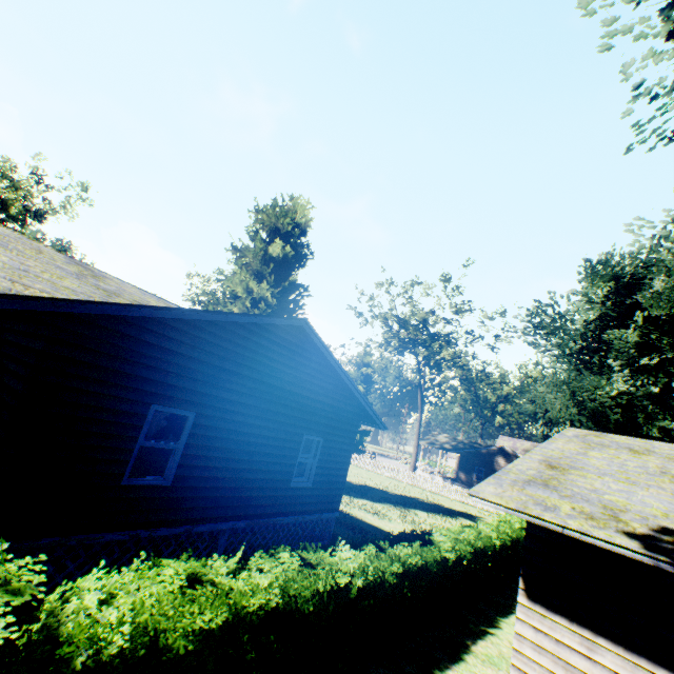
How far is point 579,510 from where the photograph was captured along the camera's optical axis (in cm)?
539

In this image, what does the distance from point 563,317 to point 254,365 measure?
21421mm

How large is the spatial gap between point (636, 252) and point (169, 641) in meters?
25.2

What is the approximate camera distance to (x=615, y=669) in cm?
500

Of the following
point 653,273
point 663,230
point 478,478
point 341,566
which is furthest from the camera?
point 478,478

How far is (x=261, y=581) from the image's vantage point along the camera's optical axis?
495cm

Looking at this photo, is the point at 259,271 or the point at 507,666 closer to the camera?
the point at 507,666

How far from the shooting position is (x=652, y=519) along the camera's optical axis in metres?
5.12

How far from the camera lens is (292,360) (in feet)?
33.3

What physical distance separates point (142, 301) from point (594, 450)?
12.8 metres

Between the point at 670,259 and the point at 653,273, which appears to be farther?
the point at 653,273

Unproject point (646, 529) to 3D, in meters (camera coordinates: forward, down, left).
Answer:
(4.85, 2.77, -4.45)

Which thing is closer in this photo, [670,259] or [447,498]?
[670,259]

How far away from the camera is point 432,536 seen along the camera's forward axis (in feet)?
30.6

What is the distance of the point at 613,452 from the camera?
8.30m

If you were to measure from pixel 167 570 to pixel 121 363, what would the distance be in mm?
3780

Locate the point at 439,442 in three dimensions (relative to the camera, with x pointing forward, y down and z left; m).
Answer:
(46.06, 14.47, -14.03)

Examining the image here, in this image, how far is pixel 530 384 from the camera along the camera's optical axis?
162 feet

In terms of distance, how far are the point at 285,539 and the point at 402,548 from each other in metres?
5.26

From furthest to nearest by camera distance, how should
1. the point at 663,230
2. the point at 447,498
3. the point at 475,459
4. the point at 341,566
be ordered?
the point at 475,459 → the point at 447,498 → the point at 663,230 → the point at 341,566

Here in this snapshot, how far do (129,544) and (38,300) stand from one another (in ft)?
16.8

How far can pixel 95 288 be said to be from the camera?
8.32 m

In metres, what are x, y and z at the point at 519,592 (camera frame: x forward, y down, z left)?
(6.07, 4.60, -3.29)
